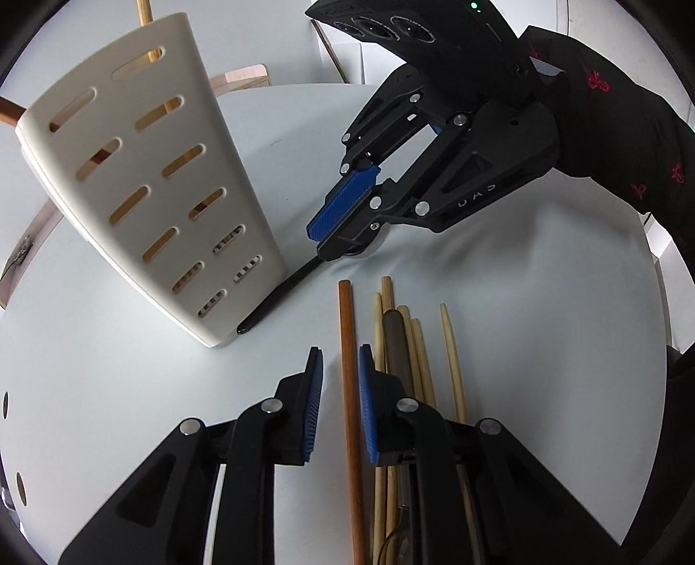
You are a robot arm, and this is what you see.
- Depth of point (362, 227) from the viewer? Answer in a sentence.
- The range from the camera to point (362, 227) is 14.0 cm.
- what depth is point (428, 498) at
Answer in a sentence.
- Point (428, 498) lies at roughly 4.5 cm from the camera.
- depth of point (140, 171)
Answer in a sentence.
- Measured from the camera, point (140, 171) is 7.5 cm away.
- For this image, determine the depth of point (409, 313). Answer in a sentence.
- Point (409, 313) sits 15.5 cm from the camera.
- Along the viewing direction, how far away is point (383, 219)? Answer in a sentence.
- Point (383, 219) has a depth from the camera of 12.8 cm.
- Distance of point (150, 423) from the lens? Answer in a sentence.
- Measured from the camera, point (150, 423) is 13.0 cm away.
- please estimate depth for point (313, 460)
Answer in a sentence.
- From where the picture was taken, point (313, 460) is about 11.5 cm away.
